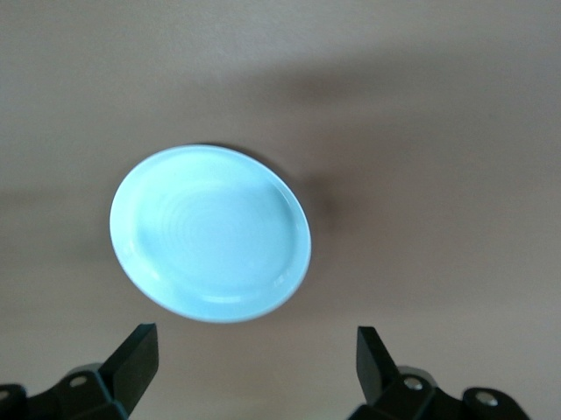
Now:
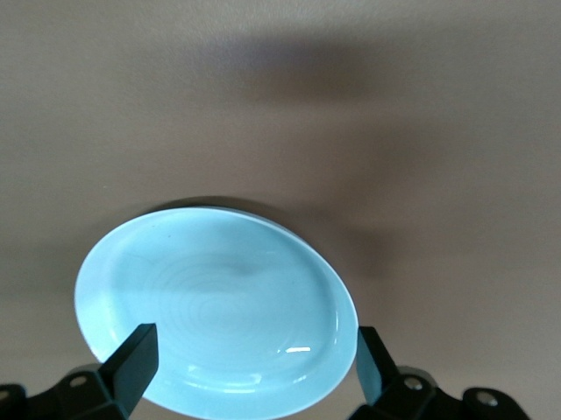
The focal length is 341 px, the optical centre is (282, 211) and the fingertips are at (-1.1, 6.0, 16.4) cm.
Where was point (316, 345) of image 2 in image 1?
[281, 263]
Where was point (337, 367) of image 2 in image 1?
[296, 276]
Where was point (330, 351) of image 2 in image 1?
[291, 266]
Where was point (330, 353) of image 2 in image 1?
[291, 267]
